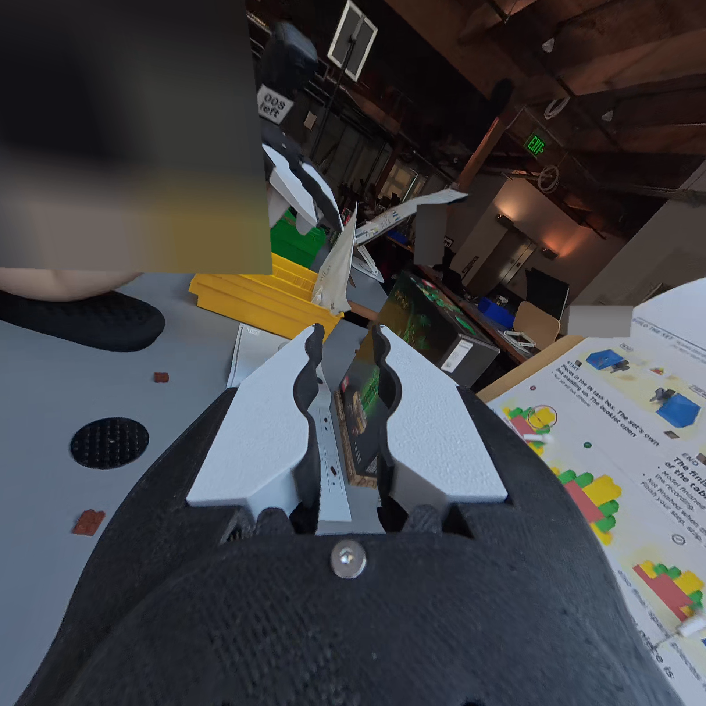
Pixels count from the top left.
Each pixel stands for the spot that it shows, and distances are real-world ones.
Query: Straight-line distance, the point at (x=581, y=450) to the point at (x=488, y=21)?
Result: I get 5138 millimeters.
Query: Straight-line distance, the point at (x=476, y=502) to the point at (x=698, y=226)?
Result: I get 5747 millimeters.
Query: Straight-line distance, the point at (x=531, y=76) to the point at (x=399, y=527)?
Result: I get 6220 millimeters.
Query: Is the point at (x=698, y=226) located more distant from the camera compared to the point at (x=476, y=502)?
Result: Yes
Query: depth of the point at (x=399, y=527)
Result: The point at (x=399, y=527) sits about 377 millimeters away.
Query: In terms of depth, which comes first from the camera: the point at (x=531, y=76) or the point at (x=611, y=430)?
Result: Going with the point at (x=611, y=430).
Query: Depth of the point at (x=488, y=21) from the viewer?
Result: 3386 millimeters.
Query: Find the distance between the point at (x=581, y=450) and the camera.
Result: It's roughly 293 millimeters from the lens.
